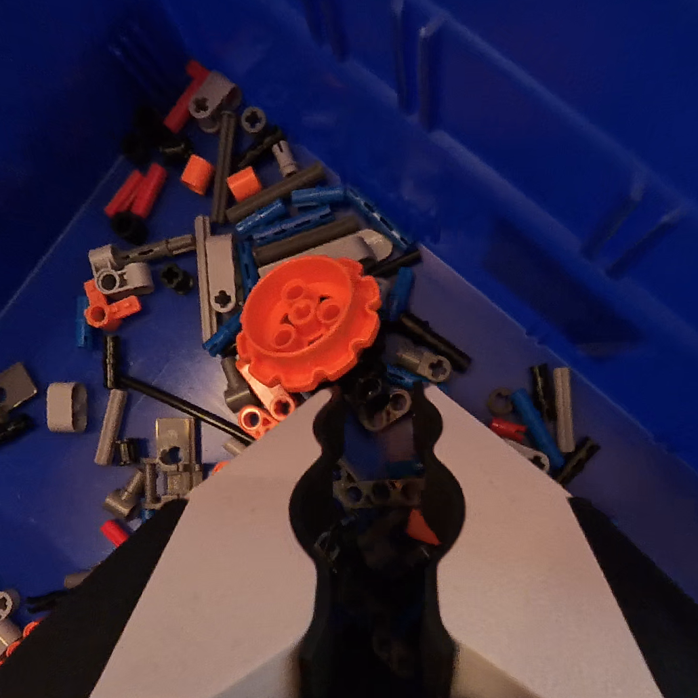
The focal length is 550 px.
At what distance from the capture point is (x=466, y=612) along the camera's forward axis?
0.222ft

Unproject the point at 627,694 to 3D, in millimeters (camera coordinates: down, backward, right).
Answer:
(40, -56, 32)

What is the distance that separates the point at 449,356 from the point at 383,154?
0.175ft

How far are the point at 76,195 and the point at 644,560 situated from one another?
0.179 m

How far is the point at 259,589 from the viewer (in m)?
0.073

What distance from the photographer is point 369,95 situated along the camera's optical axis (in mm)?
125

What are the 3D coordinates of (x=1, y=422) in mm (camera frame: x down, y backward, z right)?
(24, -170, -105)

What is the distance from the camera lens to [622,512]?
0.143m

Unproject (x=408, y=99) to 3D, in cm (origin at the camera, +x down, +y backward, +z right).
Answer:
(-4.6, -11.5, 1.2)

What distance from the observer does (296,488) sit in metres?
0.094

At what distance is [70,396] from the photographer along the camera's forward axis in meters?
0.165

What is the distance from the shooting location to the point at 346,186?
16.7cm

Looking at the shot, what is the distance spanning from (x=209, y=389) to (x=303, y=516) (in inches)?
3.23

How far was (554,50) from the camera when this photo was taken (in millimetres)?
81

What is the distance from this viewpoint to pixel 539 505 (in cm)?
8.8
